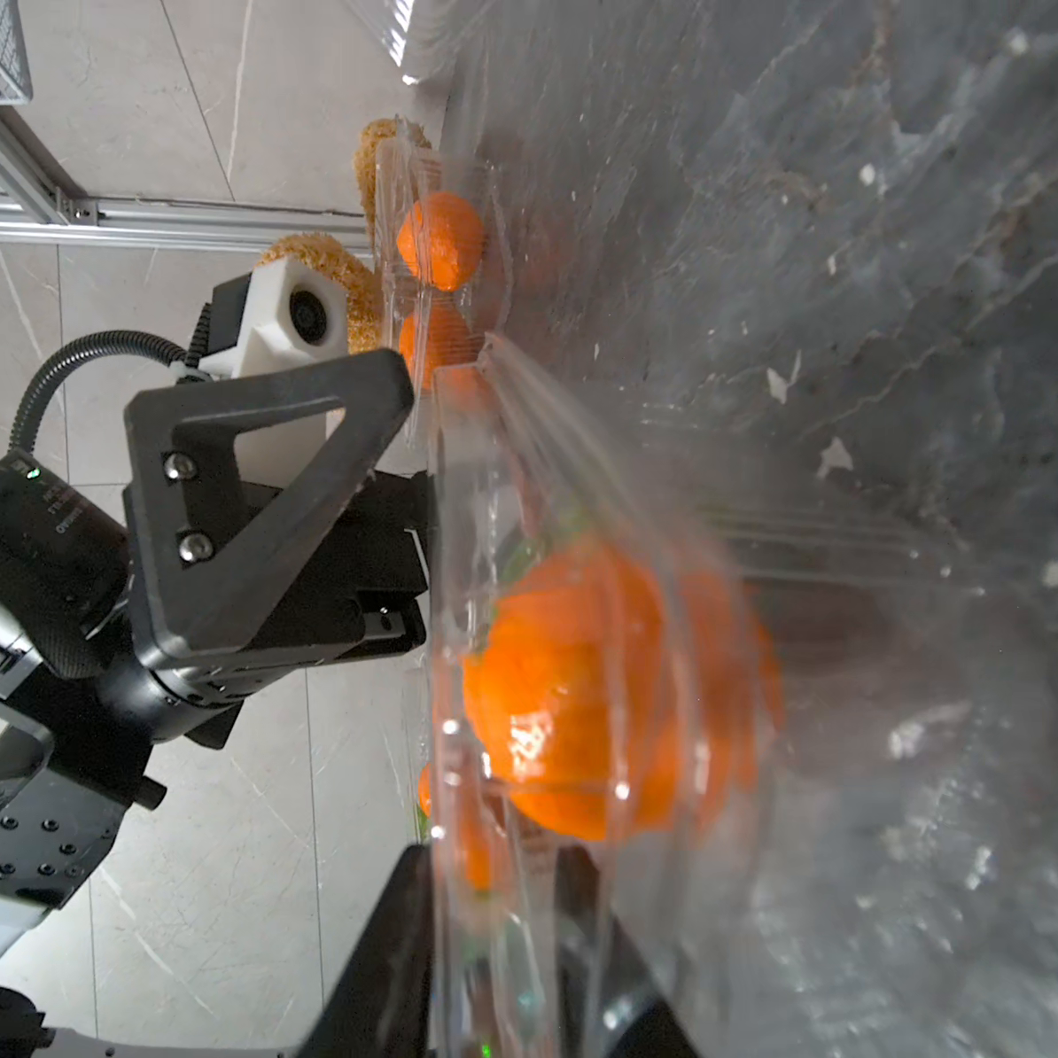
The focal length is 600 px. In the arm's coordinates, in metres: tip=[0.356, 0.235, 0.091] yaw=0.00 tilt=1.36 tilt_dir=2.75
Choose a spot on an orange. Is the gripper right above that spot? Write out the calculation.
Orange: pixel (439, 241)
Where the gripper would land: (916, 816)
Error right in the picture ≈ -0.304 m
Error up in the picture ≈ 0.199 m
Picture right, in the arm's axes = (cos(yaw), sin(yaw)) = (cos(0.00), sin(0.00)) = (1.000, 0.000)
Picture up, in the arm's axes = (-sin(yaw), cos(yaw)) = (0.000, 1.000)
Move = error right · picture right + error up · picture up = -0.304 · (1.000, 0.000) + 0.199 · (0.000, 1.000) = (-0.304, 0.199) m
Goal = tip + move = (0.356, 0.235) + (-0.304, 0.199) = (0.052, 0.434) m
Length of the move = √((-0.304)² + 0.199²) = 0.363 m
Lined up (within 0.02 m)? 0.363 ≥ 0.02, so no
